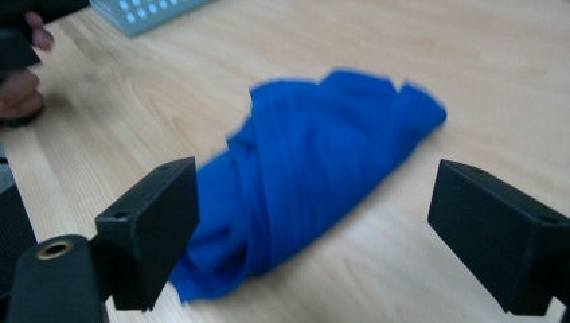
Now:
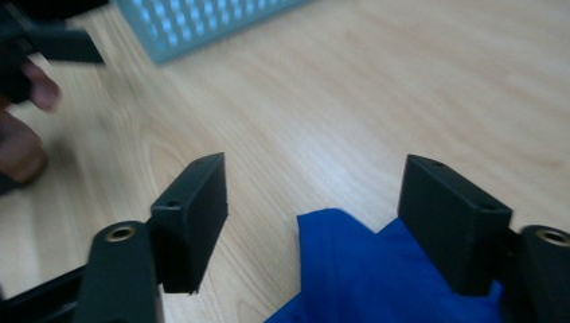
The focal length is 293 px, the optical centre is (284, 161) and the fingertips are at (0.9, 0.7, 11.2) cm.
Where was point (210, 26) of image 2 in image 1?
[172, 2]
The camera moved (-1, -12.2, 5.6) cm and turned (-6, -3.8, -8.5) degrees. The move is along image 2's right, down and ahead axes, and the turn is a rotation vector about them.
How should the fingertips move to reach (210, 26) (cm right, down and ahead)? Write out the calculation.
Same point in image 1: (172, 2)
Lens distortion: small
With the camera's turn undone = (172, 2) rotated by (6, 3.8, 8.5) degrees = (215, -51)
Parallax in y = -51 − 26 = -77 px
Pixels from centre = -51 − 161 = -212 px
Depth = (focal length × move down − pixels from centre × move ahead) ÷ parallax = (293 × (-12.2) − (-212) × 5.6) ÷ (-77) = (-3574.6 − (-1187.2)) ÷ (-77) = -2387.4 ÷ (-77) = 31.0 cm
Right of the camera = (x − centre x) × depth ÷ focal length = (210 − 284) × 31.0 ÷ 293 = -7.8 cm
Down from the camera = (y − centre y) × depth ÷ focal length = (26 − 161) × 31.0 ÷ 293 = -14.3 cm
From the fingertips = (right, down, depth) − fingertips = (-7.8, -14.3, 31.0) − (0.9, 0.7, 11.2) = (-8.7, -15.0, 19.8) cm
Would closing now pinch that exact spot? no
